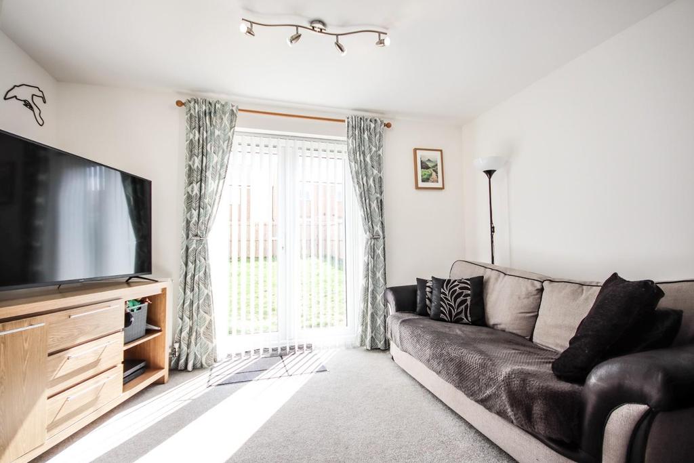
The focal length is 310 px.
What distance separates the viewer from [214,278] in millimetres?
3002

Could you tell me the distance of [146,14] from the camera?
1.95 meters

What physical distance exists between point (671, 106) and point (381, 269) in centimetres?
243

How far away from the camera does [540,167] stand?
2.78m

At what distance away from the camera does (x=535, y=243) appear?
2834 mm

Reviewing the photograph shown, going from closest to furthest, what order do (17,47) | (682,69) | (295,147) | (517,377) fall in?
(517,377)
(682,69)
(17,47)
(295,147)

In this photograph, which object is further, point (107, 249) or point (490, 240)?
point (490, 240)

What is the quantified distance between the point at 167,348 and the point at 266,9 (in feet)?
8.32

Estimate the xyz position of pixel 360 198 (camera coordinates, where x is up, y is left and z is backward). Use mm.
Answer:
(343, -139, -3322)

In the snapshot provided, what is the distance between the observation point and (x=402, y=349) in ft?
8.32

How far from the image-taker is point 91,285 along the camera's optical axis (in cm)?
225

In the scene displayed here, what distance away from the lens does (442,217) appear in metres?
3.71

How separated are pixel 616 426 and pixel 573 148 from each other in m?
2.10

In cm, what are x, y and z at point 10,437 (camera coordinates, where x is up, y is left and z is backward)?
(-92, 151, -141)

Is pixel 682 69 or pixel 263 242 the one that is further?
pixel 263 242

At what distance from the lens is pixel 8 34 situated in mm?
2102

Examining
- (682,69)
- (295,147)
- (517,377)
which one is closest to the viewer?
(517,377)

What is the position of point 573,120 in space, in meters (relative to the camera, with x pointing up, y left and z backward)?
(0.87, -1.78, -2.48)

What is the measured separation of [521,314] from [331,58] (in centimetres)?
236

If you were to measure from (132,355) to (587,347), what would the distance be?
9.99 feet

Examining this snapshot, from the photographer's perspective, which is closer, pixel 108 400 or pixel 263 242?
pixel 108 400

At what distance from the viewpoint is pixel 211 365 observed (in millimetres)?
2838

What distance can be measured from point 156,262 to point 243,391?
141cm
